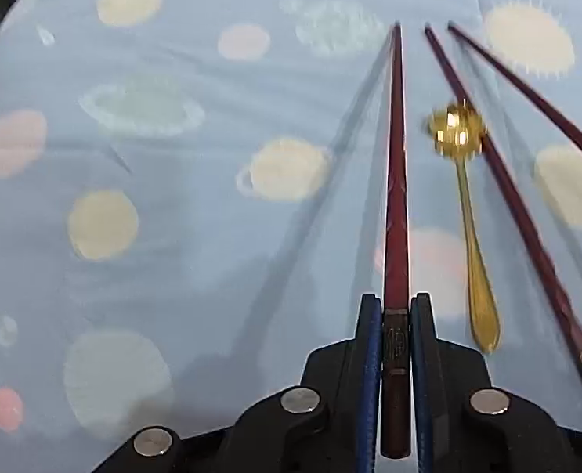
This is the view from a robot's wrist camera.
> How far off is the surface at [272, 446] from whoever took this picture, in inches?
roughly 2.7 inches
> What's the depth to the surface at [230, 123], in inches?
roughly 9.0 inches
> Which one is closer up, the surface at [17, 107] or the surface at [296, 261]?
the surface at [296, 261]
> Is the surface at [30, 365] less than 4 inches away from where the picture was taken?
no
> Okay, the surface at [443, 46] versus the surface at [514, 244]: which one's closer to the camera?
the surface at [514, 244]
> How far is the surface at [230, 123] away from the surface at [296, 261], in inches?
roughly 3.0 inches
